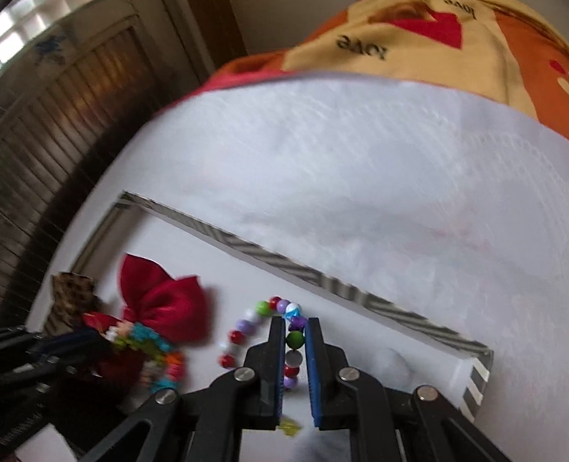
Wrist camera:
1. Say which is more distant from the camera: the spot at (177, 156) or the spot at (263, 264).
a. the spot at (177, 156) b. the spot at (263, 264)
a.
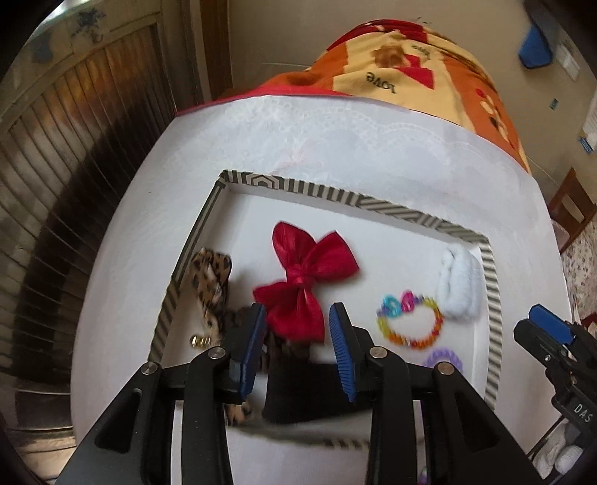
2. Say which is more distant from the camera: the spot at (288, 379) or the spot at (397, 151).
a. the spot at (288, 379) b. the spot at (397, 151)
b.
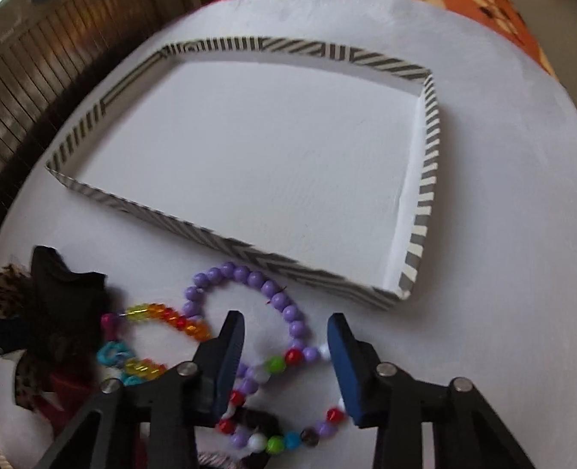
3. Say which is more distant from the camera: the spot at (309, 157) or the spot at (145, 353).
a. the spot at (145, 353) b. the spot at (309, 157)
b.
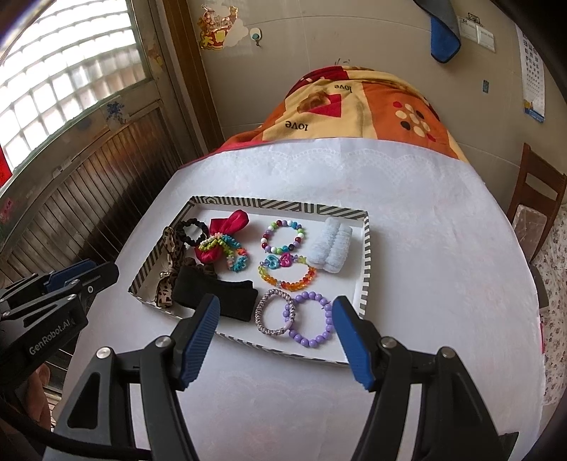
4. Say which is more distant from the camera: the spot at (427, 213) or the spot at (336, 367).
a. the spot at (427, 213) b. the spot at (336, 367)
a.
